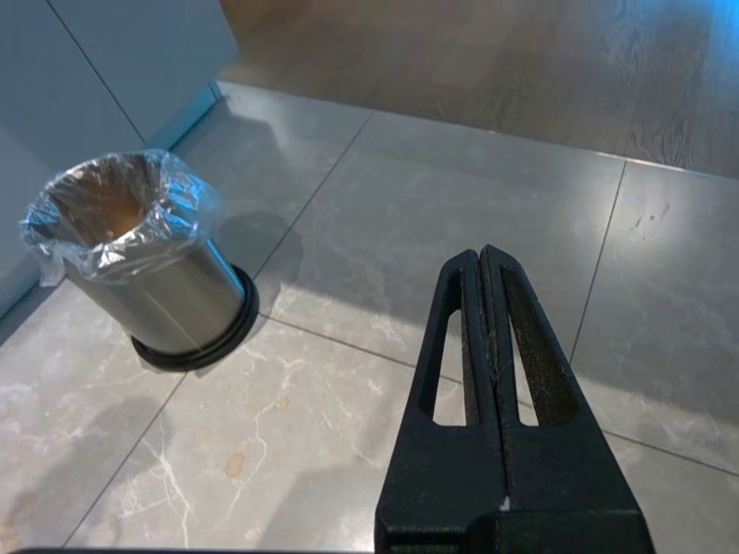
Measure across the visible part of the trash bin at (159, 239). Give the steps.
Physical size ≈ 22.9 cm
Endpoints: (106, 311), (203, 182)
Apparent size = √((203 − 106)² + (311 − 182)²) = 161 px
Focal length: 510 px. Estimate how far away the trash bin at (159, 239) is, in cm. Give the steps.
Depth = focal length × physical size ÷ apparent size = 510 × 22.9 ÷ 161 = 72.5 cm
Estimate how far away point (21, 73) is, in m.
0.811
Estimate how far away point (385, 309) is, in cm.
89.0
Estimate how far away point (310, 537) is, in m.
0.690
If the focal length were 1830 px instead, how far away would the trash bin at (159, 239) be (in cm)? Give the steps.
Depth = focal length × physical size ÷ apparent size = 1830 × 22.9 ÷ 161 = 260.3 cm
